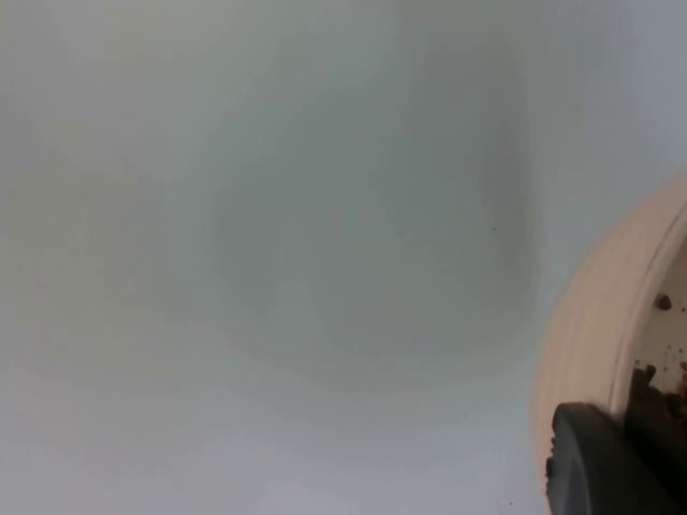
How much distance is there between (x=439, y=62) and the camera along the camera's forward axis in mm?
301

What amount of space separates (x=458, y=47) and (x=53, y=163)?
182mm

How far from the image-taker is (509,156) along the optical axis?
1.012 feet

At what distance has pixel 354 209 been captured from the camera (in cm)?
28.3

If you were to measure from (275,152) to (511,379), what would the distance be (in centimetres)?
14.6

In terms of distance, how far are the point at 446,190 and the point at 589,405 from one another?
0.189 metres

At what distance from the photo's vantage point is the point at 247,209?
269mm

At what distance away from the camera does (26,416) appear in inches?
9.42

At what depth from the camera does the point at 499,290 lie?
0.300 meters

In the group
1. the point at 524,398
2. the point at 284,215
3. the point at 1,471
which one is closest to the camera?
the point at 1,471

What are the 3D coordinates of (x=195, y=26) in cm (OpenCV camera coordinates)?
(-6.1, -9.8, 26.9)

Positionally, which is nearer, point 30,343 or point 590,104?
point 30,343

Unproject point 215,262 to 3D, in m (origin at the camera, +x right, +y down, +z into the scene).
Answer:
(-0.053, -0.003, 0.264)

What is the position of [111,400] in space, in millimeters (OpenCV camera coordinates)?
(-89, 49, 248)

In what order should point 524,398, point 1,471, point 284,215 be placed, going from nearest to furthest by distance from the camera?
1. point 1,471
2. point 284,215
3. point 524,398

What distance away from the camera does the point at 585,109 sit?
12.72 inches

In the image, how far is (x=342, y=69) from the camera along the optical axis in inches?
11.29

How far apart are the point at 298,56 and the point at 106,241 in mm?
111

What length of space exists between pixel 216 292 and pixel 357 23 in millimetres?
133

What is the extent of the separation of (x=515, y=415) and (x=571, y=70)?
0.168m

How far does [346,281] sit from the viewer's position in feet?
0.916

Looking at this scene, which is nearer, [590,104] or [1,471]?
[1,471]
